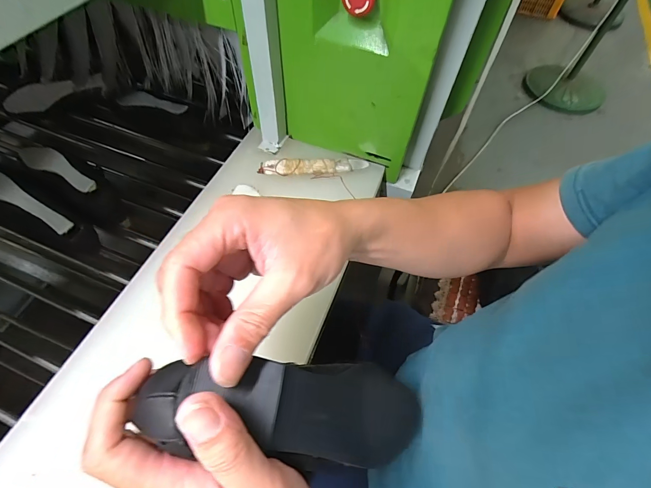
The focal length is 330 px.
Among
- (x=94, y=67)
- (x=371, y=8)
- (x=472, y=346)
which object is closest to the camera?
(x=472, y=346)

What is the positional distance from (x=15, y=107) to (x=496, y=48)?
82.2 cm

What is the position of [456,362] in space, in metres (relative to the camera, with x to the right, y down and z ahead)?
(0.120, 0.108, 0.304)

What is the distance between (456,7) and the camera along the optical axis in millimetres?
347

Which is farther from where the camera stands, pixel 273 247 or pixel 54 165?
pixel 54 165

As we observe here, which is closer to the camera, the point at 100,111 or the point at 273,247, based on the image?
the point at 273,247

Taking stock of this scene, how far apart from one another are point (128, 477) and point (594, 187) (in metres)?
0.379

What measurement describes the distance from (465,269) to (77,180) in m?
0.545

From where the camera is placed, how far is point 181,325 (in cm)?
17.6

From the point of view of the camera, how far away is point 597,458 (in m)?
0.174

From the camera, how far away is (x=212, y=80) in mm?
545

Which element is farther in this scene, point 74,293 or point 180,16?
point 74,293

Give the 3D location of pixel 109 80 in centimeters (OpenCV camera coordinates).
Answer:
(-37.9, -28.7, 58.5)

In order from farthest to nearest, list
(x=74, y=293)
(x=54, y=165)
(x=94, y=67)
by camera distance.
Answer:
(x=74, y=293) → (x=94, y=67) → (x=54, y=165)

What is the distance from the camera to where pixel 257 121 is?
559mm

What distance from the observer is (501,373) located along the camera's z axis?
247 mm

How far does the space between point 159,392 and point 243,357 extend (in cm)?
4.5

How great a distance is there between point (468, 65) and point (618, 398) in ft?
1.371

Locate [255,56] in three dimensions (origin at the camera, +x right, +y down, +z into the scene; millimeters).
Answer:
(-91, -245, 434)

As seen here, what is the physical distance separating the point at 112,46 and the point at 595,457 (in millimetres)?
763

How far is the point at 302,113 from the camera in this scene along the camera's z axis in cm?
62.3

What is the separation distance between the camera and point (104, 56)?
56.3 cm

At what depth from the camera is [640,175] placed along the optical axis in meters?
0.247
